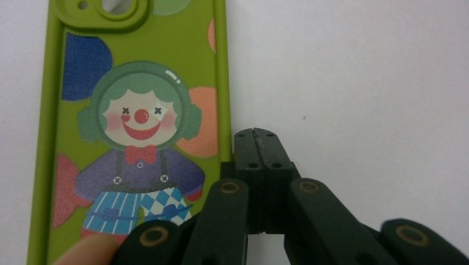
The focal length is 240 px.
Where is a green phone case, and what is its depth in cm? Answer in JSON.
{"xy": [134, 146], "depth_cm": 10.2}
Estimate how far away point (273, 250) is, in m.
0.107
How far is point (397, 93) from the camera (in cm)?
13.0
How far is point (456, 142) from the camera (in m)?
0.129
